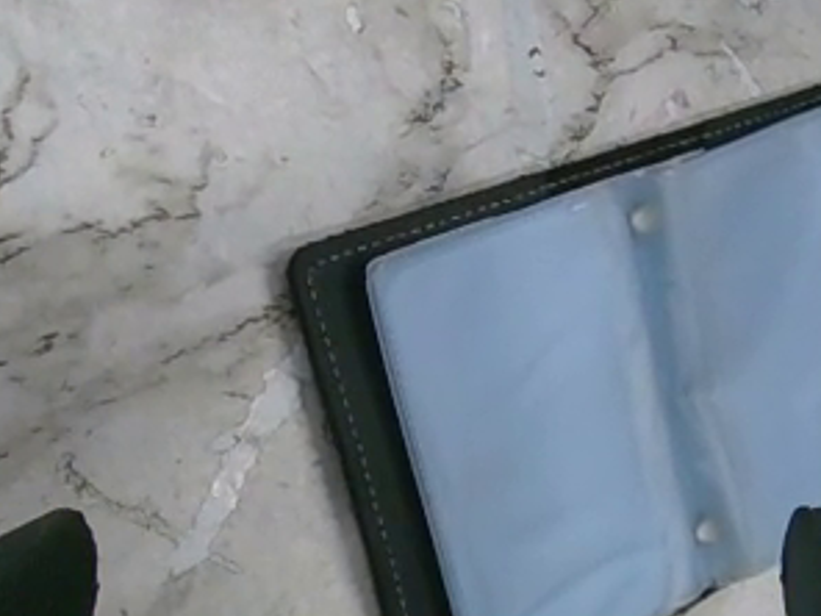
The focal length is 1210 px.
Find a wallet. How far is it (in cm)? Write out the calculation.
Pixel: (611, 339)
Endpoints: (615, 151), (746, 575)
Apparent span = √((746 - 615)² + (575 - 151)²) = 444 px
Physical span ≈ 9.9 cm
Distance = focal length × physical span / apparent span = 1210 × 9.9 / 444 = 27.0 cm
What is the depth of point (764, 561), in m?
0.273
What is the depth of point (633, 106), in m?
0.255
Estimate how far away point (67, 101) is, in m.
0.195
